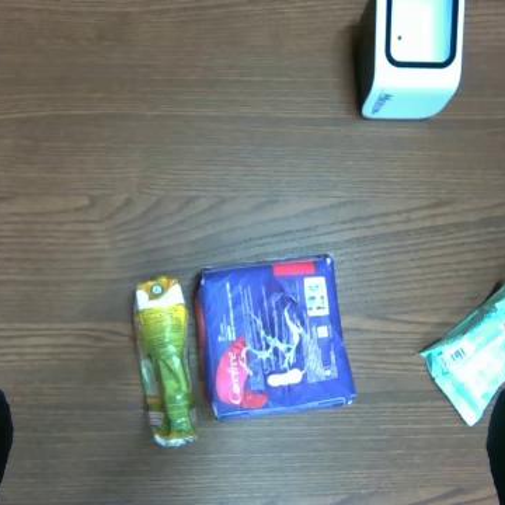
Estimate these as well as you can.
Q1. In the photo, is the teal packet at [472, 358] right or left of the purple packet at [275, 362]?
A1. Right.

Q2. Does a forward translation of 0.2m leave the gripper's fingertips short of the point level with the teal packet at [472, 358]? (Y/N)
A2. Y.

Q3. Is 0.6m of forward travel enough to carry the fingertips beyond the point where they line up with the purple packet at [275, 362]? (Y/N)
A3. Y.

